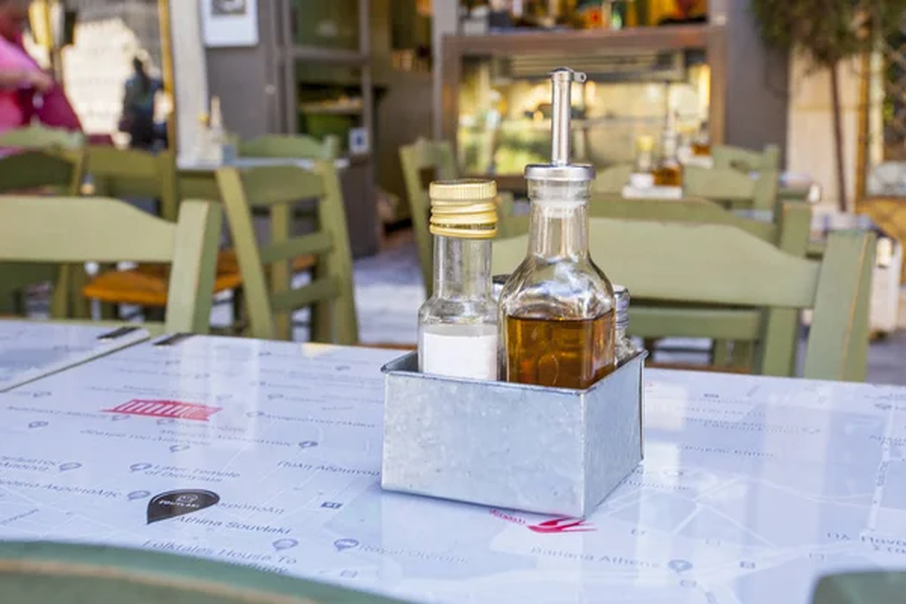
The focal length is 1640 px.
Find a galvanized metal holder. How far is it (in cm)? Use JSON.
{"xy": [511, 438], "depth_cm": 89.8}
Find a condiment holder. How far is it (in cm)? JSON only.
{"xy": [517, 355], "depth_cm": 92.3}
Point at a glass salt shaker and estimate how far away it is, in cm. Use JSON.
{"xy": [461, 283], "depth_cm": 94.6}
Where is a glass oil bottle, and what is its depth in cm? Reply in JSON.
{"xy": [557, 274], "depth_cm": 91.5}
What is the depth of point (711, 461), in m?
1.000
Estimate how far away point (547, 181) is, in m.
0.891
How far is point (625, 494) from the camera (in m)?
0.938
